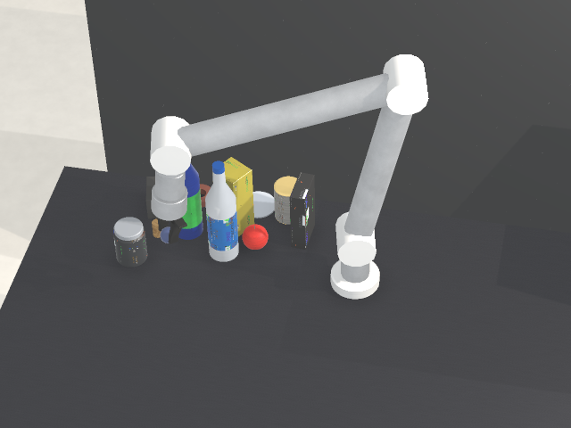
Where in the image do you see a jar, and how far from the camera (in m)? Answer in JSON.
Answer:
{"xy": [130, 242], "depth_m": 4.009}

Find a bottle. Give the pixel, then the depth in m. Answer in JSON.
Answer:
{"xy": [221, 218], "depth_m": 3.973}

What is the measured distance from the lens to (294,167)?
464.2 cm

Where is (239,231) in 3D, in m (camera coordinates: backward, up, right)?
(-4.137, -0.045, -0.118)

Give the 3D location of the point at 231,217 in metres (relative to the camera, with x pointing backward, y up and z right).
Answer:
(-3.985, -0.008, -0.134)

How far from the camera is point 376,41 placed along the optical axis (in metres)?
4.257

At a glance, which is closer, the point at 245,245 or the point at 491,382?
the point at 491,382

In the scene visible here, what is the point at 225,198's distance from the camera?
3.945 metres

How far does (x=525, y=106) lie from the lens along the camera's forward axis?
14.126 ft

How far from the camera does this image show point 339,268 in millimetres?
4011

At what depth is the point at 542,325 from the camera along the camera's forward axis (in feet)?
12.835

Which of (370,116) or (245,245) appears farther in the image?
(370,116)

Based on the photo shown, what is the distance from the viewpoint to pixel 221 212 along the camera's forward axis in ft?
12.992

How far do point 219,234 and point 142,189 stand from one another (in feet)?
1.185

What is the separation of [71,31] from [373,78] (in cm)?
274.7

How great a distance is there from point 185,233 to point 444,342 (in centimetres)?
73.6

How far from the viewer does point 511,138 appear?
4.395 metres

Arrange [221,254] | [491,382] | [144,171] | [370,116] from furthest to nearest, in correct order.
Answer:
[144,171] > [370,116] > [221,254] > [491,382]

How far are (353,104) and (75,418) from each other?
977 millimetres
